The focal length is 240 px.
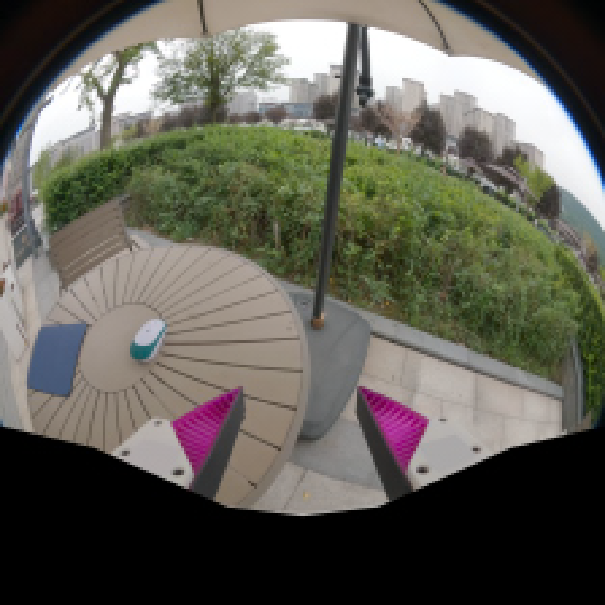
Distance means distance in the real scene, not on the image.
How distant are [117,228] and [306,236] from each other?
4.038 ft

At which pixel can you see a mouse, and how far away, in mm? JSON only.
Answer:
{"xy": [147, 341], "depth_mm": 357}

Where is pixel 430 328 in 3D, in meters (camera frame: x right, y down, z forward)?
(0.909, 0.189, 1.501)

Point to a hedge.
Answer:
(325, 203)

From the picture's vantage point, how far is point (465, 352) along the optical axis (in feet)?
4.613

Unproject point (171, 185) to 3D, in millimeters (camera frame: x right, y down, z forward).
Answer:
(-1352, -1200, 1934)

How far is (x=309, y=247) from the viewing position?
163.4cm

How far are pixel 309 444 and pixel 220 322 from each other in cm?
81.5

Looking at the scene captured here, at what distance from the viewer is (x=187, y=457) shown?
0.238 ft

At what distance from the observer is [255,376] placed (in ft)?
1.209

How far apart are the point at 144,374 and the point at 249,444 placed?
224 millimetres

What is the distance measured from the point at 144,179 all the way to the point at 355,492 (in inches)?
126.40

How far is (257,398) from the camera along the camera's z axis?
341 mm

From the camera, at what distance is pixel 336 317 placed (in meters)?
1.325

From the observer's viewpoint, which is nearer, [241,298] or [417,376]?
[241,298]

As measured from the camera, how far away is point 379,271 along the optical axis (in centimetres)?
151.5

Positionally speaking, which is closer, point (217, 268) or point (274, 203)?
point (217, 268)

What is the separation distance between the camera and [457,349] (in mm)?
1423

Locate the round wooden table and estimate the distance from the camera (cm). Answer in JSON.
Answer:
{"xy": [190, 338], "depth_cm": 40.9}

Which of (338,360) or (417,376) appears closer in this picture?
(338,360)
